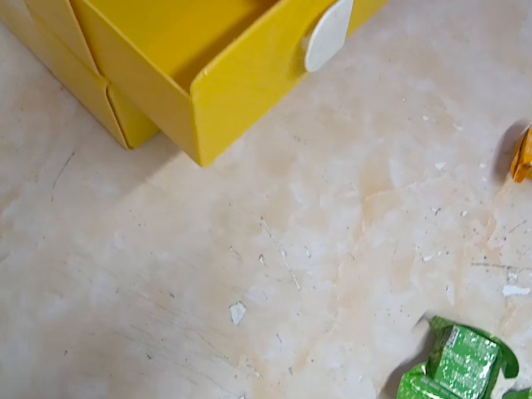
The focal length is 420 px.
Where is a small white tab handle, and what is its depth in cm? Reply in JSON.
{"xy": [325, 41], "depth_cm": 22.9}
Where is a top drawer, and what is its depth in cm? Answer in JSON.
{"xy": [192, 41], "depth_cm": 25.7}
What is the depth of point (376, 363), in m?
0.286
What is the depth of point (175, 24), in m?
0.260
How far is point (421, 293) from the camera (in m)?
0.304
